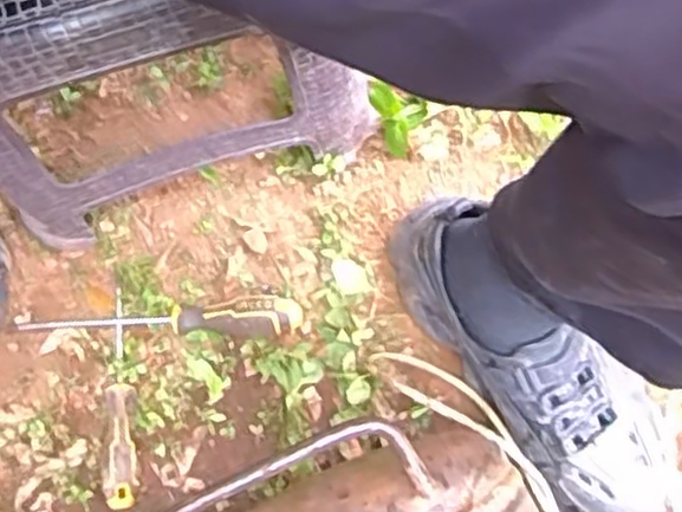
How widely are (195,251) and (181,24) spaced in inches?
10.64

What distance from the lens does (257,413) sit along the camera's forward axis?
0.68m

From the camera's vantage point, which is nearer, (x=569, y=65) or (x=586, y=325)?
(x=569, y=65)

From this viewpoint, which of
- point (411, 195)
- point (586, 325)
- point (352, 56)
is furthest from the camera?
point (411, 195)

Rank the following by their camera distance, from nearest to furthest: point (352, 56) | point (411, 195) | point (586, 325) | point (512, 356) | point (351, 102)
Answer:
point (352, 56), point (586, 325), point (512, 356), point (351, 102), point (411, 195)

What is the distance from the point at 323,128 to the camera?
66.6 cm

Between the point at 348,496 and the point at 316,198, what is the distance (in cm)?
35.9

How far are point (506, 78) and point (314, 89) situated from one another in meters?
0.32

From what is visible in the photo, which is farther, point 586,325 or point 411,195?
point 411,195

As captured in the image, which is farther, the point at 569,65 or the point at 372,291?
the point at 372,291

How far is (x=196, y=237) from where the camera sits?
2.346 feet

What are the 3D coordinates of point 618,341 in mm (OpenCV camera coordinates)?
(165, 50, 491)

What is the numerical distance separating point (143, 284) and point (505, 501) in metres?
0.39

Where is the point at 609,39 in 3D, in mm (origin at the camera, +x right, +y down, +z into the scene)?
(81, -66, 250)

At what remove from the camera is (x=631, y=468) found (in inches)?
24.20

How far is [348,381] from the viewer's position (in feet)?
2.21

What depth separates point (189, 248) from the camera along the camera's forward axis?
2.338 feet

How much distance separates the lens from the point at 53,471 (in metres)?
0.67

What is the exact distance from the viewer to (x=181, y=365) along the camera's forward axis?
0.69 meters

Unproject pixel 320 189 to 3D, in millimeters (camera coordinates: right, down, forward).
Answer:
(-18, -59, 723)

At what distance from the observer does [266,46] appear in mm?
755

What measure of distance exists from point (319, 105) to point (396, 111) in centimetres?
11.7

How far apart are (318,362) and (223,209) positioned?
0.16m
